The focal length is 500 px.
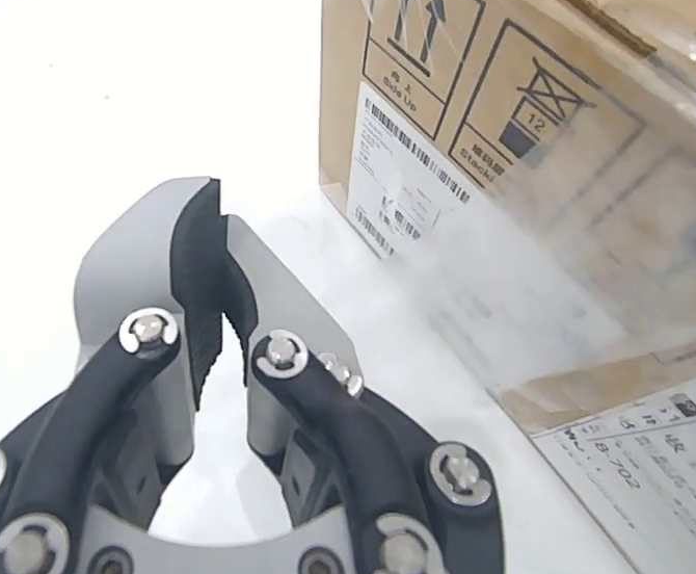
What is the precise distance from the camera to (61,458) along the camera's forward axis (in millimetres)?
67

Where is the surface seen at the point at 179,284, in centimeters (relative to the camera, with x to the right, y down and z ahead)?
(-3.4, 0.0, 9.8)

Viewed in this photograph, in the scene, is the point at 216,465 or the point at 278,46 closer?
the point at 216,465

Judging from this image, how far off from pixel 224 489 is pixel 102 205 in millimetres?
158

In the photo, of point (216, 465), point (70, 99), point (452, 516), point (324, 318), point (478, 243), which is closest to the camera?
point (452, 516)

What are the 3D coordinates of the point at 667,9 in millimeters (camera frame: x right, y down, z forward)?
(57, -49, 94)

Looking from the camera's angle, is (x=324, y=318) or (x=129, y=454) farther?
(x=324, y=318)

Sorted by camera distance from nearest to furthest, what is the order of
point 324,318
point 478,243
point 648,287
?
point 324,318, point 648,287, point 478,243

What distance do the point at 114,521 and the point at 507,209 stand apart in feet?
0.401

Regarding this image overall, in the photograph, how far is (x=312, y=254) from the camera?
251 millimetres

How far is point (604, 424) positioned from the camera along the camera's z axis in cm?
17.6

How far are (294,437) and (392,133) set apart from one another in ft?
0.384

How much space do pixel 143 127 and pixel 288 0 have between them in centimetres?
13.2

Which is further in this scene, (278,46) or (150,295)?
(278,46)

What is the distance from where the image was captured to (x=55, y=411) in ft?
0.238

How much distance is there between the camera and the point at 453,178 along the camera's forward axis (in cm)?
15.8

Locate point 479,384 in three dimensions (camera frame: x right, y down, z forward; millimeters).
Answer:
(54, 41, 237)

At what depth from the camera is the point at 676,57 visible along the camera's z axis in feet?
0.297

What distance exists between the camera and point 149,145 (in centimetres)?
26.6

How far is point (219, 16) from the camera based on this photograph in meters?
0.302

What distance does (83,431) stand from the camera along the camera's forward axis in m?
0.071

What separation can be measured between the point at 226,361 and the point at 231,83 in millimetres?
167
